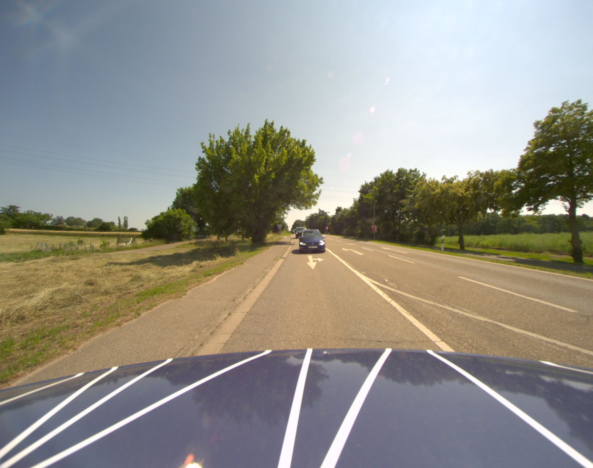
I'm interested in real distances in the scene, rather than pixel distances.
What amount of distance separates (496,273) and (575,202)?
933cm

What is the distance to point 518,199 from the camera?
11986mm

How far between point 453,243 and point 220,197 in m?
35.0

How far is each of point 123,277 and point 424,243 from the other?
91.7 feet

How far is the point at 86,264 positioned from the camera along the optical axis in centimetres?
2208

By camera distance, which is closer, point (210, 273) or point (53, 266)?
point (210, 273)

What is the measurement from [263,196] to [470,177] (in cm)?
1845

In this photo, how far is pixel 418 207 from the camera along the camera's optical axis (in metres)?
24.8

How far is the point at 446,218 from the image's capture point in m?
20.0

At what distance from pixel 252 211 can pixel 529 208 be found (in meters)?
21.7

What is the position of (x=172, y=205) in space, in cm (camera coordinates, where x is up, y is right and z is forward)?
(610, -2610, 5121)

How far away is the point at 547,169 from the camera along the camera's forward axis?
11818mm

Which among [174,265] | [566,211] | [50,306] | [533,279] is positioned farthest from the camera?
[174,265]

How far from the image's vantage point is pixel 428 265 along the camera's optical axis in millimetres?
9763

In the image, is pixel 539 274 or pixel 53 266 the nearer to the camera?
pixel 539 274

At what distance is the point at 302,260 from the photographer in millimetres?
12938

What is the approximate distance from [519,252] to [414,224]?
1136cm

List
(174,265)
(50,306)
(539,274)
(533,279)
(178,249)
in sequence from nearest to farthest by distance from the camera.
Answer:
(50,306)
(533,279)
(539,274)
(174,265)
(178,249)

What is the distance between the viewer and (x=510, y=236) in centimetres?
2908

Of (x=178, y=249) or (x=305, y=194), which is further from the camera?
(x=178, y=249)

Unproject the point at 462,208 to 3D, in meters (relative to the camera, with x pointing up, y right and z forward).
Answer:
(2.52, 16.39, 22.01)

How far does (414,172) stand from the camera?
3194 cm

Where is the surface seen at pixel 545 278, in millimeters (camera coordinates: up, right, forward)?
(-1347, 7642, 6683)
